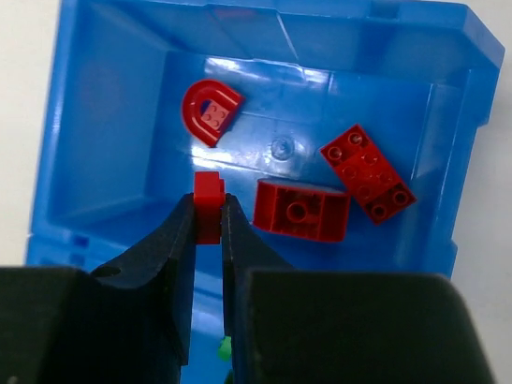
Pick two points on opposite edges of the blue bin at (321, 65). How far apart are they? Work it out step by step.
True size ≈ 24.0 cm
Edges: (46, 121), (470, 149)
Apparent size = √((470 − 46)² + (149 − 121)²) = 425 px
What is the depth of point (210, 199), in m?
0.14
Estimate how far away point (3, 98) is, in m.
0.36
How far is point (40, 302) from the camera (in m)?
0.03
